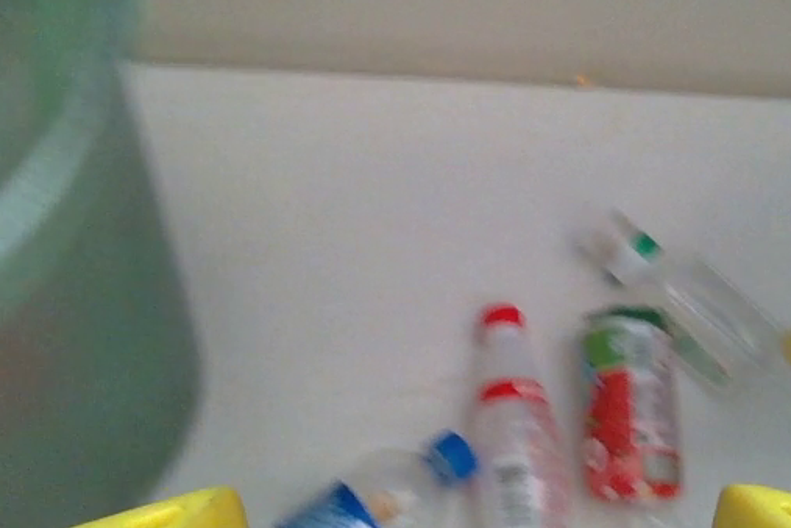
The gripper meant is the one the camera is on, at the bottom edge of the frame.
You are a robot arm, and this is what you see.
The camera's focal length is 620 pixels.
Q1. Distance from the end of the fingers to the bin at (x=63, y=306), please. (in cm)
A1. 14.1

